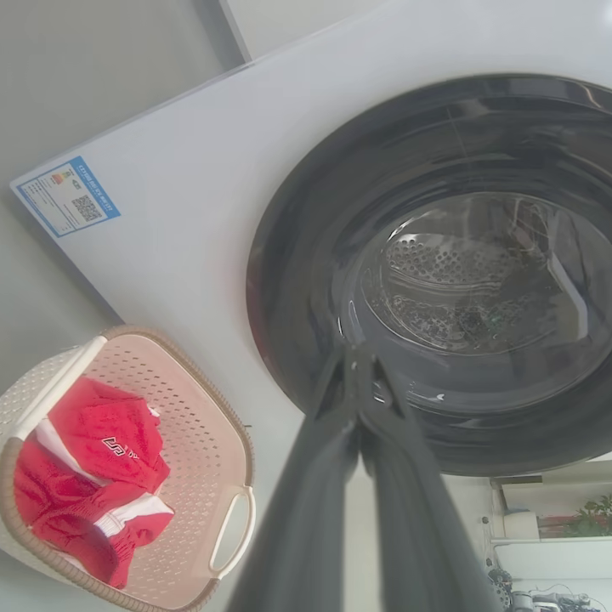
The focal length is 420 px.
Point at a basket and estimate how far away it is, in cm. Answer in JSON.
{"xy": [132, 359], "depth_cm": 49.2}
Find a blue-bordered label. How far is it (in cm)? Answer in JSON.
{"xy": [68, 201], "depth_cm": 45.3}
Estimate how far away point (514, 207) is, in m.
0.387
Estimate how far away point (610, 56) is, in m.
0.291
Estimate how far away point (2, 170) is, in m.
0.478
